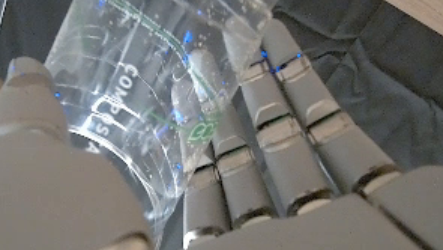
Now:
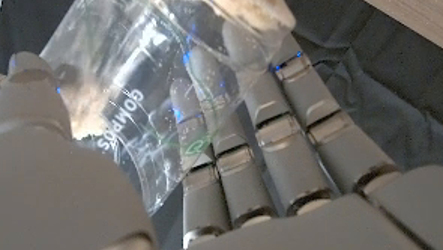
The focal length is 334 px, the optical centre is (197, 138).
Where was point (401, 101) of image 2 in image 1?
[407, 91]
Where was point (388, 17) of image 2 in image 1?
[394, 8]
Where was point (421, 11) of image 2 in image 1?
[428, 2]
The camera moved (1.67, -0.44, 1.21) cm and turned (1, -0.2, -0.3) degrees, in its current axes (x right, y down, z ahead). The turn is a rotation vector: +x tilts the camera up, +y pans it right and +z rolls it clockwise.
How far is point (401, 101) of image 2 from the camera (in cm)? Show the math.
In image 1: (407, 91)
Lens distortion: small
With the camera's turn undone = (407, 91) rotated by (-1, 0.2, 0.3) degrees = (408, 98)
Shift in x = 408 - 401 = 7 px, too small to triangulate
Depth by eye ≈ 43.7 cm
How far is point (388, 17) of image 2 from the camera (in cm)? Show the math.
In image 1: (394, 8)
Lens distortion: small, but non-square pixels can throw off triangulation
Depth by eye ≈ 43.8 cm
